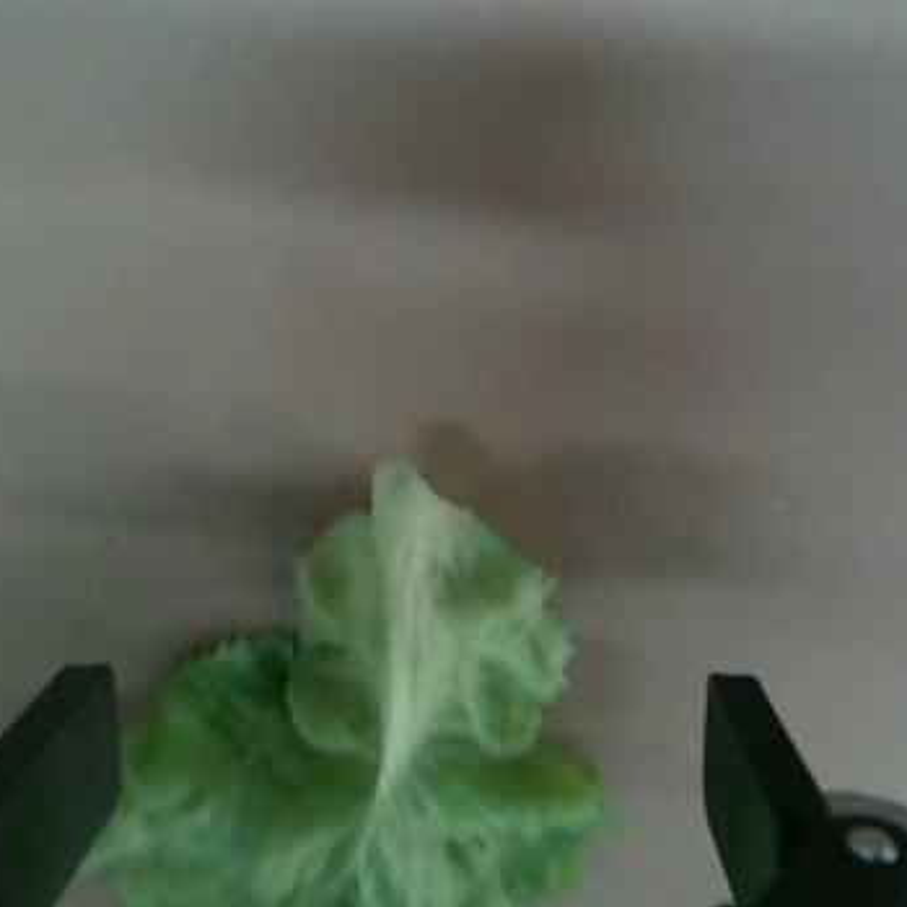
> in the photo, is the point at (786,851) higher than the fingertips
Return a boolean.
false
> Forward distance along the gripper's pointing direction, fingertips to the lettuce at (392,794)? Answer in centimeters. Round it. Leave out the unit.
5
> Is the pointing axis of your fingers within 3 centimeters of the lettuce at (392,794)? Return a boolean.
false
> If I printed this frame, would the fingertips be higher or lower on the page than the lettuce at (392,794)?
higher
